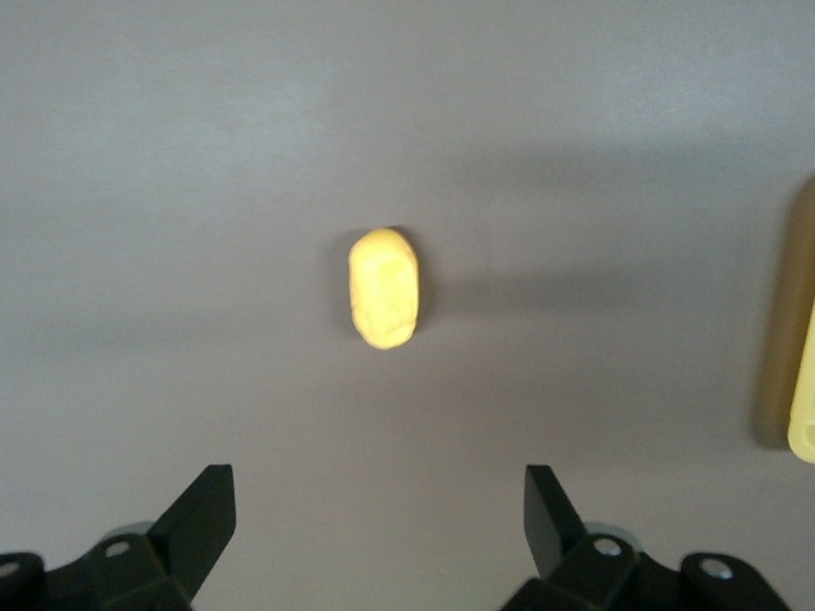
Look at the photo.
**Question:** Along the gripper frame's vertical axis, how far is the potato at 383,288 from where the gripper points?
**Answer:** 6.1 cm up.

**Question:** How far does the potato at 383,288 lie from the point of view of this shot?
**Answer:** ~35.8 cm.

